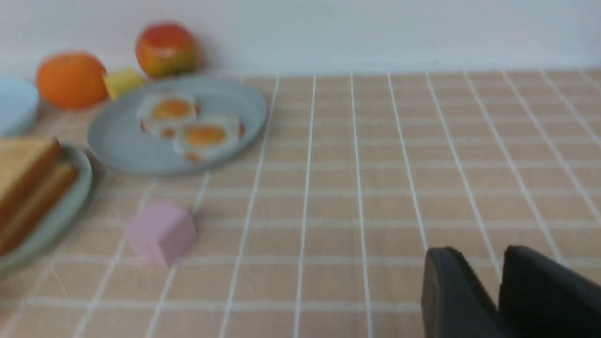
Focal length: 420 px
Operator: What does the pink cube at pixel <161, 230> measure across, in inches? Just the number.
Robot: 1.9
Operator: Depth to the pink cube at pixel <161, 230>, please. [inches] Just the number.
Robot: 12.1
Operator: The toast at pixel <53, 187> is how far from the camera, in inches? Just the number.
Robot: 14.8
